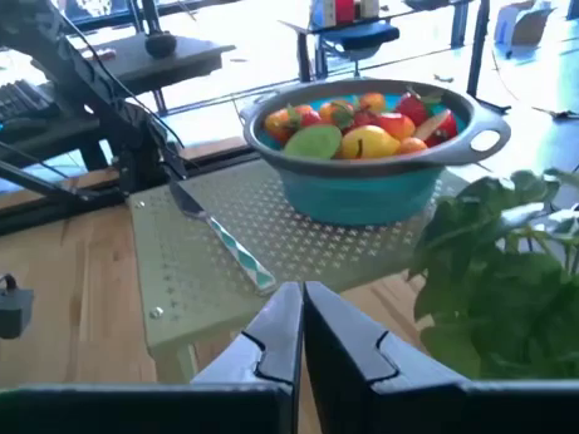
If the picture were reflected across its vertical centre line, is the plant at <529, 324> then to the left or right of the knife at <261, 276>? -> Left
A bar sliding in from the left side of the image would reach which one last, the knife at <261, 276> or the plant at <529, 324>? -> The plant
